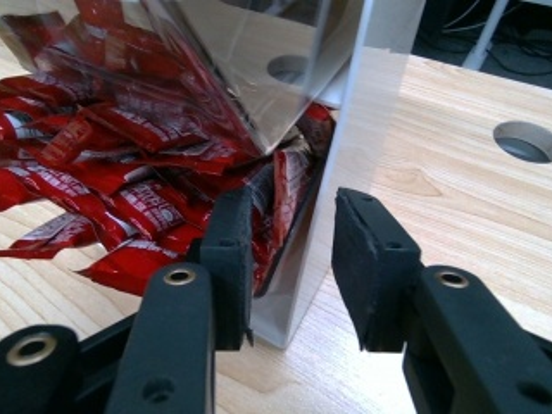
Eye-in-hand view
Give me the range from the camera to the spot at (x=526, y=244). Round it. 23 cm
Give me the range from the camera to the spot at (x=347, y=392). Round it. 18 cm
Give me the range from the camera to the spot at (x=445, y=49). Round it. 158 cm
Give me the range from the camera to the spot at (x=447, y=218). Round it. 25 cm
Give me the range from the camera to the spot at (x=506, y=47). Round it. 165 cm
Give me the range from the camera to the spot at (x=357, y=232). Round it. 9 cm
